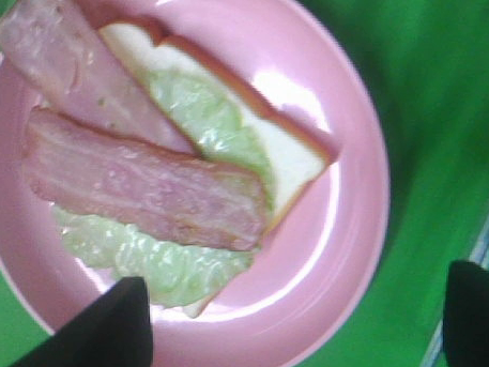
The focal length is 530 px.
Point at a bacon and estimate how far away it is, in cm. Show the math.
Pixel: (185, 199)
Opposite edges: (24, 149), (266, 223)
Apparent size = sqrt((266 - 24)**2 + (223 - 149)**2) = 253 px
Actual size ~ 12.9 cm
Distance from the camera = focal length * actual size / apparent size = 530 * 12.9 / 253 = 27.0 cm
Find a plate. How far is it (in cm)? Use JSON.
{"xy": [280, 308], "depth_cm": 27.7}
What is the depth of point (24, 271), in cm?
28.0
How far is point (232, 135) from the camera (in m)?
0.245
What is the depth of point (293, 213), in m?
0.271
